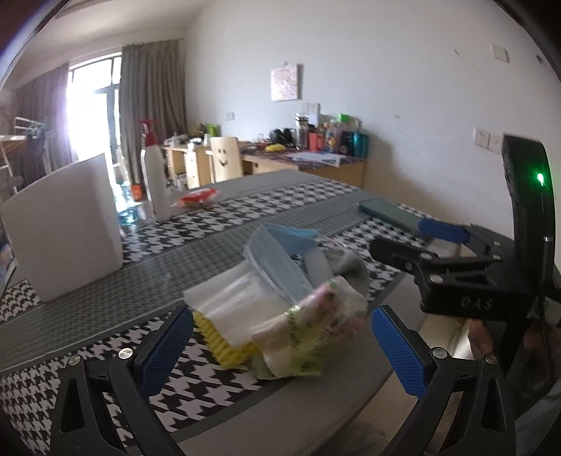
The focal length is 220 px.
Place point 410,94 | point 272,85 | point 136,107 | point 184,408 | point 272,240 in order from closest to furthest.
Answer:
point 184,408 → point 272,240 → point 410,94 → point 272,85 → point 136,107

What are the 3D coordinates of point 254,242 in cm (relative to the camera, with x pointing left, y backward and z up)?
(2.7, -20.8, 0.1)

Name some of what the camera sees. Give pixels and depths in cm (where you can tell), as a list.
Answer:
- white foam box (63, 224)
- grey sock (344, 270): 18.9 cm
- floral packet (315, 336): 13.3 cm
- blue face mask (276, 259): 19.4 cm

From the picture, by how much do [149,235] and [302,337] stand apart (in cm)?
31.4

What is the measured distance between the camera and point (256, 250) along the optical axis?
20.7cm

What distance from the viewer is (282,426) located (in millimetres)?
106

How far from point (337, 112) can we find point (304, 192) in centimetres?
99.8

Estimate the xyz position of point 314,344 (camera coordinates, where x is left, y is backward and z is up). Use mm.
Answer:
(-21, -132, -66)

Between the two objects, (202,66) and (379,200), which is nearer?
(379,200)

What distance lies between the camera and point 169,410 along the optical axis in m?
0.106

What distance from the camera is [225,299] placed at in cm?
18.5

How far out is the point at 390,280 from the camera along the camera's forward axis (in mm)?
234

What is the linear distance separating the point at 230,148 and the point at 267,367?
1160 millimetres

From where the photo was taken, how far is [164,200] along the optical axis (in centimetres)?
35.2

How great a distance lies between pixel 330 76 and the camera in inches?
41.30

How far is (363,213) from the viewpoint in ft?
1.337

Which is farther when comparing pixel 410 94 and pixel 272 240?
pixel 410 94

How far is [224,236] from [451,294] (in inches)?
11.65
